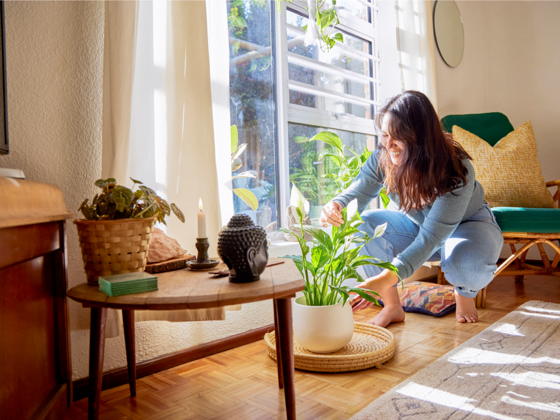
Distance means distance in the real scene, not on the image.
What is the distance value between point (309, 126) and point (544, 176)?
2.07 meters

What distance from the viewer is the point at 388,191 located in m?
1.75

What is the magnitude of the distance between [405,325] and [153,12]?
1497 millimetres

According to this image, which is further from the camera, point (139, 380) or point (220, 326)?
point (220, 326)

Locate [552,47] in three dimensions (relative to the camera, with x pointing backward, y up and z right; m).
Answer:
(-3.17, 1.20, 2.01)

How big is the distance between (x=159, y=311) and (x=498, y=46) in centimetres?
339

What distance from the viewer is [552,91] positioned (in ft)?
10.4

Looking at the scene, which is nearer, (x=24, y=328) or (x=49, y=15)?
(x=24, y=328)

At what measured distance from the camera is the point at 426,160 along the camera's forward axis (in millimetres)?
1586

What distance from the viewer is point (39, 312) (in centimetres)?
84

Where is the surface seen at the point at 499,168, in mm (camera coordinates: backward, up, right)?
(-2243, 215, 1142)

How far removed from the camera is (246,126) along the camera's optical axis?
194cm

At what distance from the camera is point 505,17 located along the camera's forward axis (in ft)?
11.1

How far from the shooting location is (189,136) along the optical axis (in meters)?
1.32

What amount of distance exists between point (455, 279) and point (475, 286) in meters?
0.08

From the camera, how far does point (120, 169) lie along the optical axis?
46.7 inches

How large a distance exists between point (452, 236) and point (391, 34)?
4.96 feet

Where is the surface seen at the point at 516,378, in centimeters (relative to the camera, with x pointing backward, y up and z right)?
(-119, -46, 65)

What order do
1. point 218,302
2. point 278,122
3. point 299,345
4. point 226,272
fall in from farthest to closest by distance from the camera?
point 278,122 → point 299,345 → point 226,272 → point 218,302

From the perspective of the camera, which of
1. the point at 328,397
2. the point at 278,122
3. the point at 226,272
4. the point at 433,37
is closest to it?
the point at 226,272

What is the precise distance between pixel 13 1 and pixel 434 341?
5.48 ft

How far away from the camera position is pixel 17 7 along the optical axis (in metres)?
1.10

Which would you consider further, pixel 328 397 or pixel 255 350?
pixel 255 350
